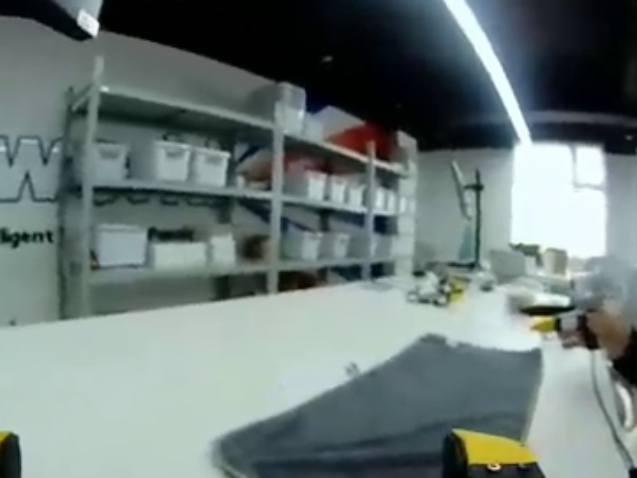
[request] the wall at column 18, row 161 vs the towel at column 397, row 434, which is further away
[reply] The wall is farther.
[request] Calculate the distance from the spot at column 217, row 209 to the towel at column 397, row 434.
[reply] It comes to 3.03 m.
[request] Between the spot at column 117, row 149 and the spot at column 36, row 387, what's closest to the camera?
[reply] The spot at column 36, row 387 is nearer.
